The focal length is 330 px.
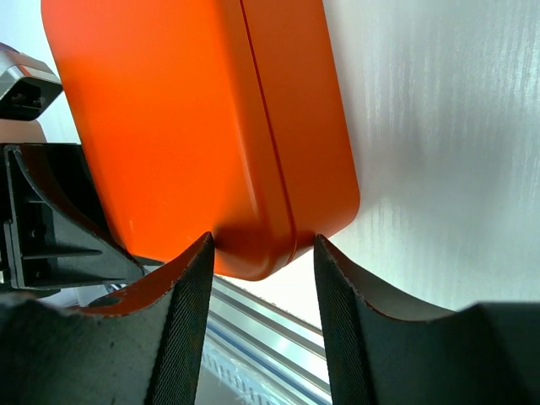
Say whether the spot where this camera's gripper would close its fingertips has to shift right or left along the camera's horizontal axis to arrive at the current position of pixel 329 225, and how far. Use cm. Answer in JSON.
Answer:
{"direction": "right", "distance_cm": 2.9}

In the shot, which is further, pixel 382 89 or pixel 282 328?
pixel 282 328

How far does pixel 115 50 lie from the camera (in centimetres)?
15.5

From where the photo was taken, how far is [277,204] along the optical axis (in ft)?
0.413

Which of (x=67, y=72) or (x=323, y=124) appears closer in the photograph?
(x=323, y=124)

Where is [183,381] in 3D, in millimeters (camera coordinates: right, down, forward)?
(-18, 37, 67)

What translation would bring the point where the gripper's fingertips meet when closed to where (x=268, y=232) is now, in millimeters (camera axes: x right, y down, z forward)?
(2, -7, -25)

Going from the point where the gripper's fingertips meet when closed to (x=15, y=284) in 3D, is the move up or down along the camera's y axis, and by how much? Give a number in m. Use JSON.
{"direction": "down", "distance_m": 0.038}

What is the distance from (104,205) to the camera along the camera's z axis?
0.218 m

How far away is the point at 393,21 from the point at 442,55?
24 mm

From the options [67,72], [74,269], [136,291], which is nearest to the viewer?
[136,291]

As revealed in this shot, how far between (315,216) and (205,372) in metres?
0.078

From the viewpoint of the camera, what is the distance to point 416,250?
0.503ft

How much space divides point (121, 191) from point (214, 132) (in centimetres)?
9.8

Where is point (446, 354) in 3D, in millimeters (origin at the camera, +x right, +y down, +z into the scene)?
(18, 15, 33)

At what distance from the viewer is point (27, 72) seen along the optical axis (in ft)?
0.734

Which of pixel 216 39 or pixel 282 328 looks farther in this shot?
pixel 282 328

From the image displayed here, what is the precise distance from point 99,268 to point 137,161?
97 mm

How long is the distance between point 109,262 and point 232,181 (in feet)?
0.460

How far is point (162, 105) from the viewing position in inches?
5.63

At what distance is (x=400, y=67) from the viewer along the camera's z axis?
0.439 ft

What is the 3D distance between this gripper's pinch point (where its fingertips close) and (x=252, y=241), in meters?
0.020

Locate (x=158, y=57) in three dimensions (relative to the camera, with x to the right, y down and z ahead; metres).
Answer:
(-0.047, -0.060, 0.136)

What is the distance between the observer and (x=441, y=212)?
0.140 m

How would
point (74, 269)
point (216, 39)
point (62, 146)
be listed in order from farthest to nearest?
point (62, 146), point (74, 269), point (216, 39)

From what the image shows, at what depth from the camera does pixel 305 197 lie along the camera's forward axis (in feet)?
0.443

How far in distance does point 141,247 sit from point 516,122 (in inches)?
7.54
